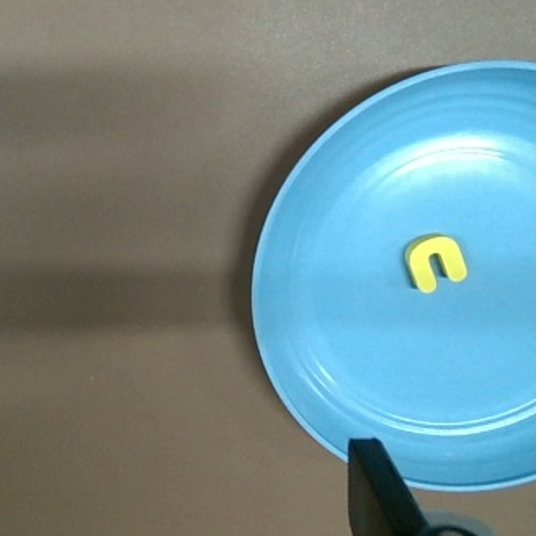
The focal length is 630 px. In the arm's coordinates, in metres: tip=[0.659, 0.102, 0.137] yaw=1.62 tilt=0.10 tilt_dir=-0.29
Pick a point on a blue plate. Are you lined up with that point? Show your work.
Blue plate: at (522, 178)
Going straight down, the gripper lands at: (188, 282)
Offset right in the image ≈ 0.151 m
Offset up in the image ≈ 0.049 m
Image right, in the arm's axes = (cos(yaw), sin(yaw)) = (cos(1.62), sin(1.62)) = (-0.049, 0.999)
Image up, in the arm's axes = (-sin(yaw), cos(yaw)) = (-0.999, -0.049)
Move = offset right * image right + offset up * image up = 0.151 * (-0.049, 0.999) + 0.049 * (-0.999, -0.049) = (-0.056, 0.148) m
Goal = tip + move = (0.659, 0.102) + (-0.056, 0.148) = (0.603, 0.250) m
Distance to move = sqrt((-0.056)^2 + 0.148^2) = 0.158 m
Lined up (within 0.02 m)? 0.158 >= 0.02, so no
